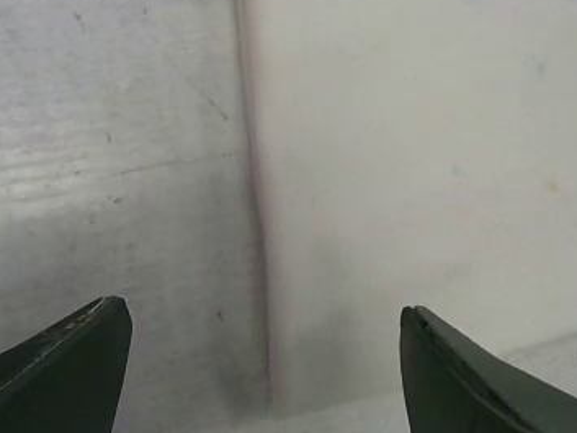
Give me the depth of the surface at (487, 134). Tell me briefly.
Seen from the camera, the surface at (487, 134) lies at a depth of 228 mm.
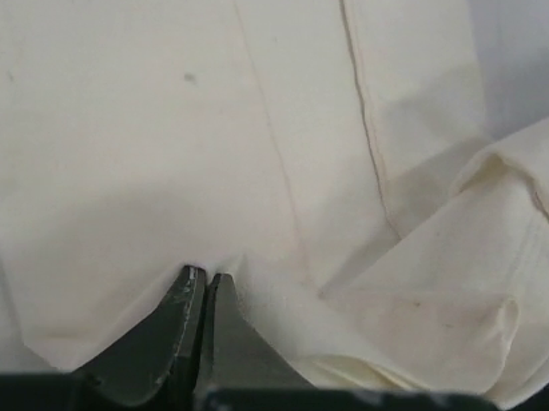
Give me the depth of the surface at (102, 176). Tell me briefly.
Seen from the camera, the surface at (102, 176) lies at a depth of 209 mm.
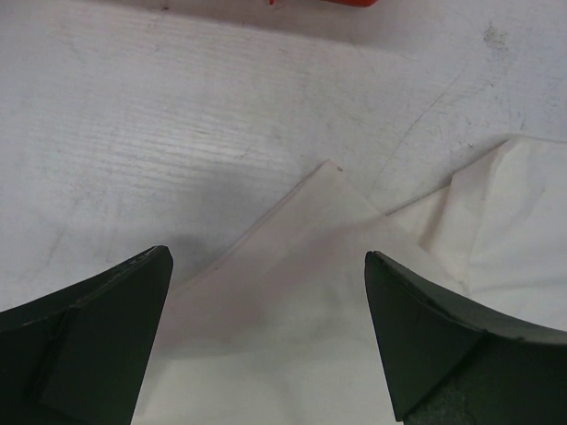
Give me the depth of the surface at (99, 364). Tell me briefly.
Seen from the camera, the surface at (99, 364) lies at a depth of 92 mm.
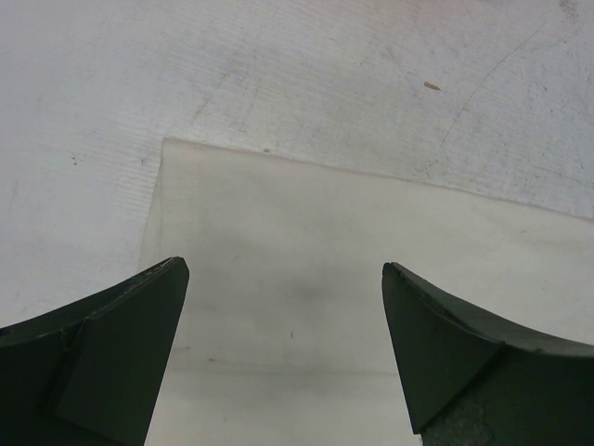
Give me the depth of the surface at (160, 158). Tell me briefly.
Seen from the camera, the surface at (160, 158) lies at a depth of 220 mm.
